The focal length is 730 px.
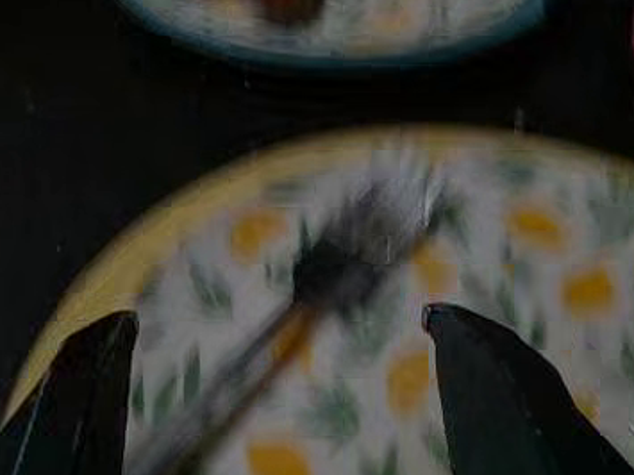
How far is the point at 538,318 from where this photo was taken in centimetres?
20.0

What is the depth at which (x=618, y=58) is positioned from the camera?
0.964ft

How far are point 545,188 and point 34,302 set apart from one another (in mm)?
160

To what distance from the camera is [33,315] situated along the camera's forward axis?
205 mm

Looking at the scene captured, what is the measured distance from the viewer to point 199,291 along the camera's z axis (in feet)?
0.657

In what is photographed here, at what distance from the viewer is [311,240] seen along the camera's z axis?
0.215 metres

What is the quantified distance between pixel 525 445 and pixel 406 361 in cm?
10.5

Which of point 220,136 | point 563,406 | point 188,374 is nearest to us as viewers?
point 563,406

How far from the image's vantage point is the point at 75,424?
7.7 cm

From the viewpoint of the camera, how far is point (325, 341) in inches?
7.50

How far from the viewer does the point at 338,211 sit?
22.4 centimetres

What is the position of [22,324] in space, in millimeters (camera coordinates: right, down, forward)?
(-86, 25, 202)

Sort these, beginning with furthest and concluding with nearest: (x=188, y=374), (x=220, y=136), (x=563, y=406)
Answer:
(x=220, y=136) → (x=188, y=374) → (x=563, y=406)

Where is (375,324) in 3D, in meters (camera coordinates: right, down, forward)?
(0.015, 0.023, 0.195)

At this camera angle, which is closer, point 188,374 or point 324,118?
point 188,374

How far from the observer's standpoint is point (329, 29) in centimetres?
28.8

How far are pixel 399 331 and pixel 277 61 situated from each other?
123 millimetres

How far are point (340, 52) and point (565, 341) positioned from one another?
0.436 ft

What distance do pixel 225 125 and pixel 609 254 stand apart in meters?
0.135

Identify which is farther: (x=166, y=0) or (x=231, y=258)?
(x=166, y=0)

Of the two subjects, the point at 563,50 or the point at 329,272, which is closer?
the point at 329,272

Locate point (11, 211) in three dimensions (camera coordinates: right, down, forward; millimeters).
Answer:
(-105, -9, 238)

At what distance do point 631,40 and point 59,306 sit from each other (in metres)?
0.241
